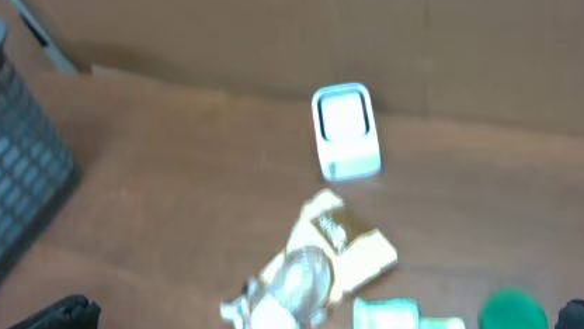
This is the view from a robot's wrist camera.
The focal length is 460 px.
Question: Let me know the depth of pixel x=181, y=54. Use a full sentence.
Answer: Pixel x=181, y=54 has a depth from the camera of 892 mm.

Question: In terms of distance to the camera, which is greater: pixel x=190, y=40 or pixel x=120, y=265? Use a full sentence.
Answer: Depth comparison of pixel x=190, y=40 and pixel x=120, y=265: the farther is pixel x=190, y=40.

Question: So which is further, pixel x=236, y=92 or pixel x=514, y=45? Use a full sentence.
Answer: Of pixel x=236, y=92 and pixel x=514, y=45, the one farther from the camera is pixel x=236, y=92.

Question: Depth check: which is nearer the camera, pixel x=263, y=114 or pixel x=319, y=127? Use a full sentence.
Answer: Of pixel x=319, y=127 and pixel x=263, y=114, the one nearer the lens is pixel x=319, y=127.

